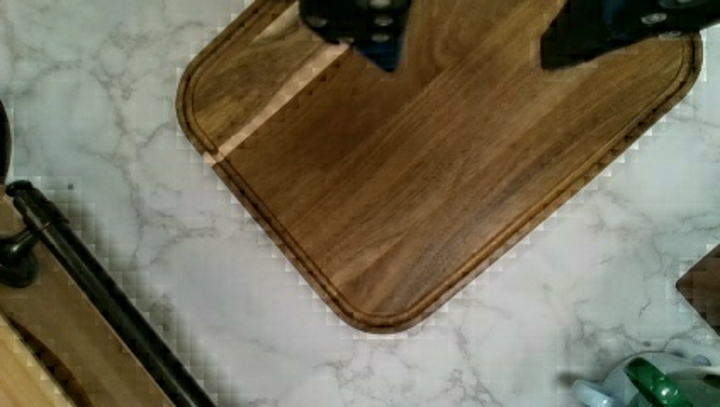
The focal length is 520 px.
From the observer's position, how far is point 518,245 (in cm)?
44.9

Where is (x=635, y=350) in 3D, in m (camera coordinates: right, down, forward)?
(0.221, 0.126, 0.433)

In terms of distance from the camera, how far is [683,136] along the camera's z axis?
44.1 cm

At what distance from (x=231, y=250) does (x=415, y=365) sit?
19.3cm

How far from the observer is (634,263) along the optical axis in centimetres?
43.9

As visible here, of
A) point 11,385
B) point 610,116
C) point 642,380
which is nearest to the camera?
point 642,380

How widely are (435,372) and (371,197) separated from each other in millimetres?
160

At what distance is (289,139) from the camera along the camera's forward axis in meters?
0.465

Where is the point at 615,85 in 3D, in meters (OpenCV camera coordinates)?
(0.206, -0.094, 0.437)

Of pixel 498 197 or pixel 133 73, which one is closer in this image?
pixel 498 197

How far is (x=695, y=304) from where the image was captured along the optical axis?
1.401ft

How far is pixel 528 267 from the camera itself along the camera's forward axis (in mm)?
448

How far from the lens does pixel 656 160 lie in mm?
443

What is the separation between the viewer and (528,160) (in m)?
0.441

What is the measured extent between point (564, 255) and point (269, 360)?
0.273 metres

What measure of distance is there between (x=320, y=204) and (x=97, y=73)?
257mm

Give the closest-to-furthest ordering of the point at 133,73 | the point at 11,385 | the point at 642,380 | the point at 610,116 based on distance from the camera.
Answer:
the point at 642,380
the point at 11,385
the point at 610,116
the point at 133,73

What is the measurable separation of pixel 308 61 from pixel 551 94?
212 mm

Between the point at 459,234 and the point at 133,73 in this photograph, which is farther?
the point at 133,73

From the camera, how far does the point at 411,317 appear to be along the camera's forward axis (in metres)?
0.443

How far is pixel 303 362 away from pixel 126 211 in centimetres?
21.6

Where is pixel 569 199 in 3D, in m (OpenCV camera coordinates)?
(0.172, 0.001, 0.448)

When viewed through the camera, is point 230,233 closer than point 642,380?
No
